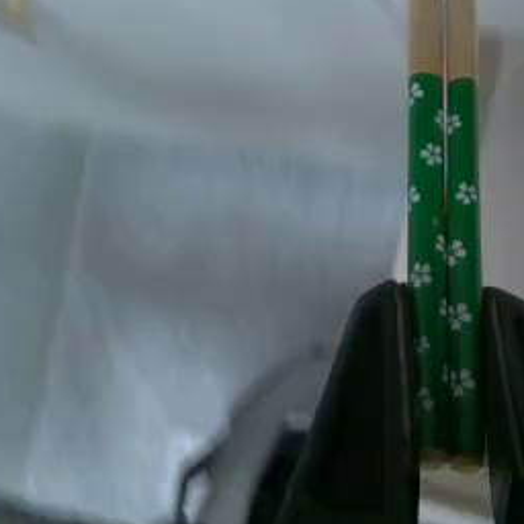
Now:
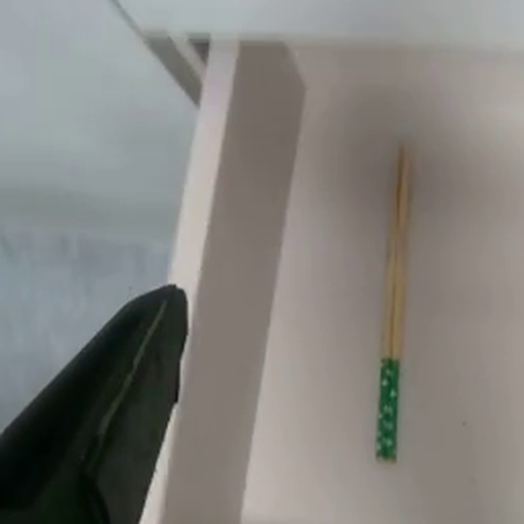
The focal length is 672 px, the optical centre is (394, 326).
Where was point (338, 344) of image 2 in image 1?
[518, 247]
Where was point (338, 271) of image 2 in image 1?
[521, 192]
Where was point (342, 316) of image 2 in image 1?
[522, 226]
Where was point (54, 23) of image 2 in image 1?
[354, 26]
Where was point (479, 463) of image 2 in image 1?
out of view
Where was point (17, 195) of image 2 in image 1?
[275, 125]
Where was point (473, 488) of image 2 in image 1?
out of view
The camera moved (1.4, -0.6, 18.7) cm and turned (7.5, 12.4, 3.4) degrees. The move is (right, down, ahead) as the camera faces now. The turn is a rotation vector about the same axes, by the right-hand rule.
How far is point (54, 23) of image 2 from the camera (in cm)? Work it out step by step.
Match in image 1: (354, 26)
Lens distortion: small
Without the rotation = (354, 26) rotated by (-7.5, -12.4, -3.4) degrees = (194, 124)
Disparity in x = 194 − 54 = 140 px
Pixels from centre = 194 − 394 = -200 px
Depth = (focal length × move right − pixels from centre × move ahead) / disparity = (672 × 1.4 − (-200) × 18.7) / 140 = (940.8 − (-3740)) / 140 = 4680.8 / 140 = 33.4 cm
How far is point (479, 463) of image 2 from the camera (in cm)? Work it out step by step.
Match in image 1: out of view, so can't triangulate
Estimated depth ≈ 46.0 cm
